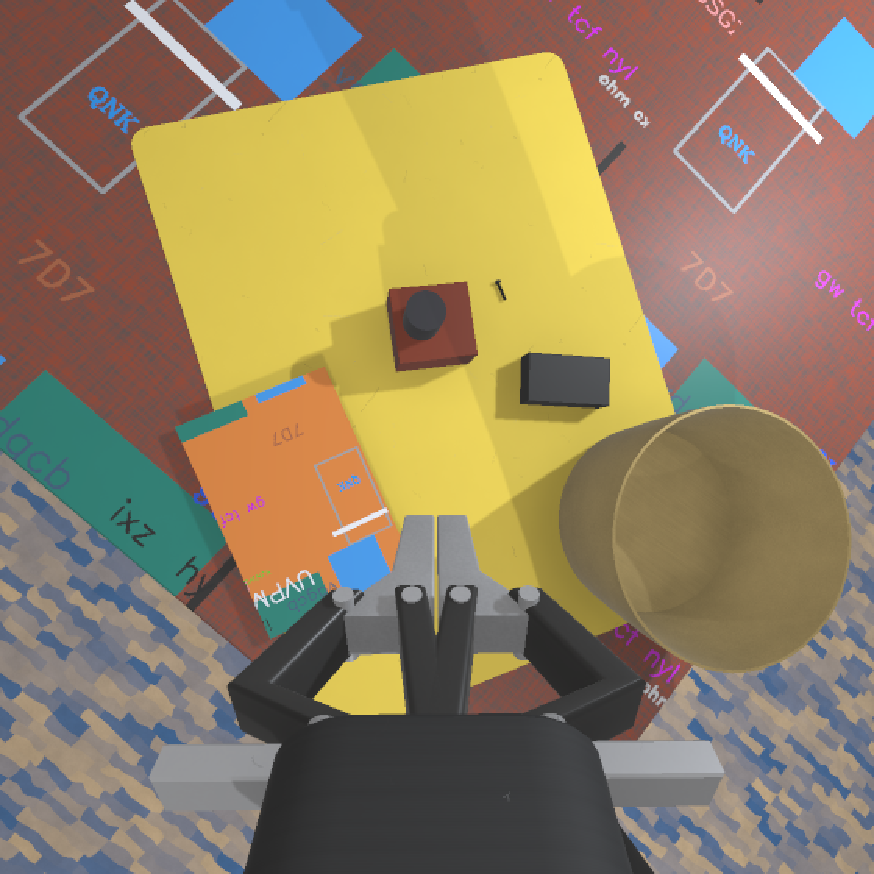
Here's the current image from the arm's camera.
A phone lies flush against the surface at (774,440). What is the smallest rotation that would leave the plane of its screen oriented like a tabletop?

87°.

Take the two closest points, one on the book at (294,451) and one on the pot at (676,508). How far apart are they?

125 mm.

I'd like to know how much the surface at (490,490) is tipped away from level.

0°.

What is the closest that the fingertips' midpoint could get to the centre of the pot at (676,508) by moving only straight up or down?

229 mm.

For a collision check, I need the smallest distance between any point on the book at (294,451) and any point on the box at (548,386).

137 mm.

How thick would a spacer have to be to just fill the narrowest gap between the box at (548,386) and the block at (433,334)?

46 mm.

